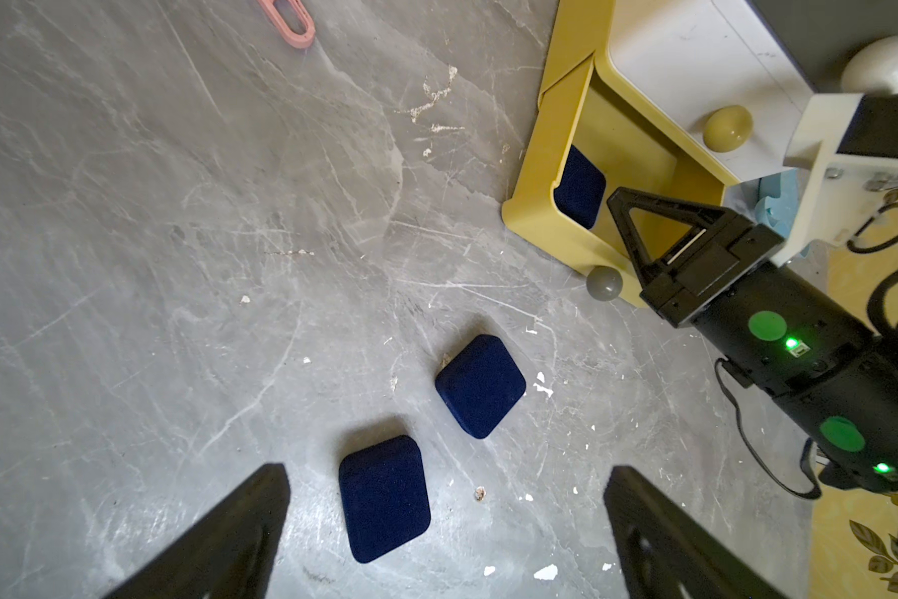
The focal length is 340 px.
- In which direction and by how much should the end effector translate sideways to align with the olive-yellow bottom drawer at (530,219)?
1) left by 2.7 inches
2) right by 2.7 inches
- 2
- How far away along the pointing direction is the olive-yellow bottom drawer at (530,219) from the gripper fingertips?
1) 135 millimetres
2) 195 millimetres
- 2
